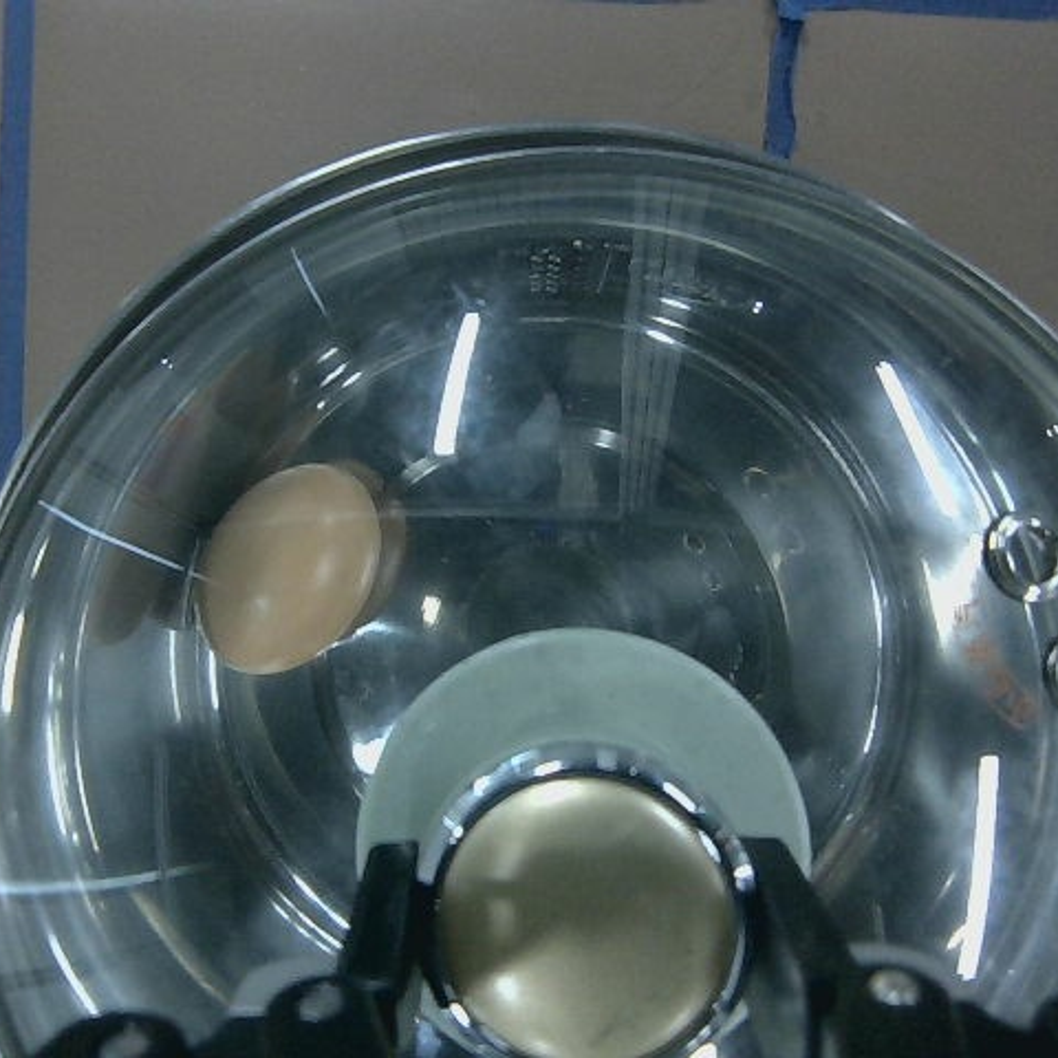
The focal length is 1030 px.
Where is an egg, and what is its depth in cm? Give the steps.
Location: (292, 565)
Opposite edges: (289, 468), (289, 668)
Size in pixels = 668 - 468 = 200 px
Real size ~ 5.1 cm
Distance = focal length * real size / size in pixels = 1030 * 5.1 / 200 = 26.3 cm
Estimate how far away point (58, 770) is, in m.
0.216
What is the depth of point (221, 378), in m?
0.219
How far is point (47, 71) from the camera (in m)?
0.326
